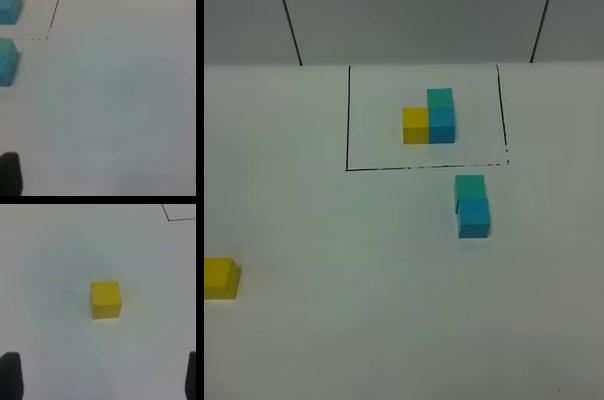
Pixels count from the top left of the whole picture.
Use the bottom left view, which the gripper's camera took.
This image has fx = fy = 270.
gripper opening for the small yellow cube at <106, 300> = 4 cm
depth at the small yellow cube at <106, 300> = 36 cm
